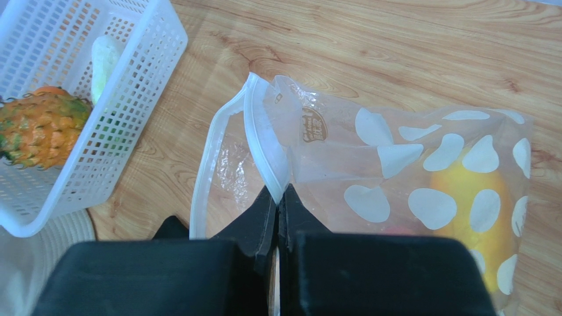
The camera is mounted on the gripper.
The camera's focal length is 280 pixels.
**Roughly how far is the yellow-orange mango near (476, 191) from the pineapple near (39, 128) in the actual scene, in inches? Answer in JSON.**
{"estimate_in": 18.5}

**Roughly how far is the surface at (173, 22) from the surface at (511, 31) in the actual scene, in inches? Answer in JSON.**
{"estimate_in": 15.0}

**Roughly how far is the surface at (40, 203) from the surface at (160, 100) in the actual scene, in inches? Answer in JSON.**
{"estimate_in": 8.0}

**Roughly how far is the surface at (120, 134) from the surface at (456, 275) in the actual scene, in inches? Answer in JSON.**
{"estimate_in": 16.2}

**Report the depth value at the yellow-orange mango near (476, 191). Use inches. Answer in JSON.**
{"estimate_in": 10.1}

**Quick one: the pineapple near (39, 128) nearer the lens than the surface at (160, 100)? Answer in JSON.**
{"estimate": true}

**camera to the surface at (40, 203) distance pls
Use inches. Answer in JSON.**
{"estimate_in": 14.1}

**Need to know how much deeper the surface at (511, 31) is than the surface at (456, 275). Use inches. Answer in JSON.**
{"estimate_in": 9.8}

